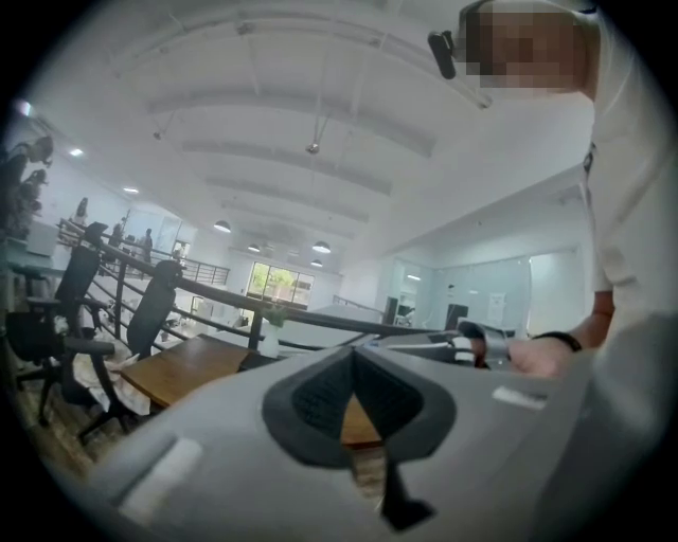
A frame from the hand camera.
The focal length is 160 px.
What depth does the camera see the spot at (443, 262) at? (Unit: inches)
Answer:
About 158.9 inches
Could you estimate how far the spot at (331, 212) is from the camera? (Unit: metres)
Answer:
About 4.897 metres
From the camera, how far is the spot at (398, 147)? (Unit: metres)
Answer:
About 2.359 metres
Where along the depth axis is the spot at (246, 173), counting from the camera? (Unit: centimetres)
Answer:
About 366.4 centimetres
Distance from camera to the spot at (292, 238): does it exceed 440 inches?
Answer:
No
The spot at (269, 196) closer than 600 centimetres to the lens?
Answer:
Yes
